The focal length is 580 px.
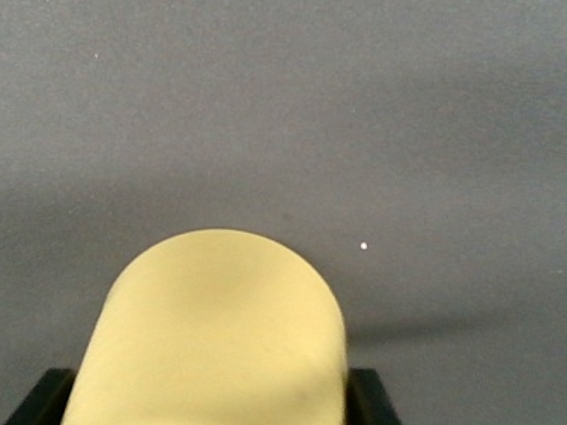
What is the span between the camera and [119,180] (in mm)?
167

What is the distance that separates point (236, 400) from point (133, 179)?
7.9 cm

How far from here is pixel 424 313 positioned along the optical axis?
183 millimetres

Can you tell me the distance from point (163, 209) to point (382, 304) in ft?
0.237

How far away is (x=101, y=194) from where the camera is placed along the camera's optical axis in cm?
16.7

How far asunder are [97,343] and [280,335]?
44mm

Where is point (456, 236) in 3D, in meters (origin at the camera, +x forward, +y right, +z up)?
(0.177, 0.051, -0.007)

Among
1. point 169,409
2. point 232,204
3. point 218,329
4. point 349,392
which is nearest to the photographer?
point 169,409

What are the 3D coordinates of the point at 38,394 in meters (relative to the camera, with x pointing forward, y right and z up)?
(0.137, -0.059, -0.044)

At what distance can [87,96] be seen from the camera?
0.160 m

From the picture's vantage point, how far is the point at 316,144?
16.7 centimetres

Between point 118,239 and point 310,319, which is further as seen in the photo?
point 118,239

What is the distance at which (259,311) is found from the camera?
138mm

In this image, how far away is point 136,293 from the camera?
5.76 inches

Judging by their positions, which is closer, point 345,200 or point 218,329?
point 218,329

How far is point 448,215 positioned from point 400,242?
0.016 metres

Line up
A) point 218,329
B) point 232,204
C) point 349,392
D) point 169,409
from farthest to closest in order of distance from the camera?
1. point 232,204
2. point 349,392
3. point 218,329
4. point 169,409

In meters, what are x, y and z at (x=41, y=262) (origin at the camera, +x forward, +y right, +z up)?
(0.172, -0.074, -0.015)

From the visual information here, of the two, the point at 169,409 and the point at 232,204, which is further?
the point at 232,204

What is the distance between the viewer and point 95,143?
0.163 m

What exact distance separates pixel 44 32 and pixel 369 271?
0.381ft

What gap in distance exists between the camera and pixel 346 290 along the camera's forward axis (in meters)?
0.179

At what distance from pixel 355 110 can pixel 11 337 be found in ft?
0.415
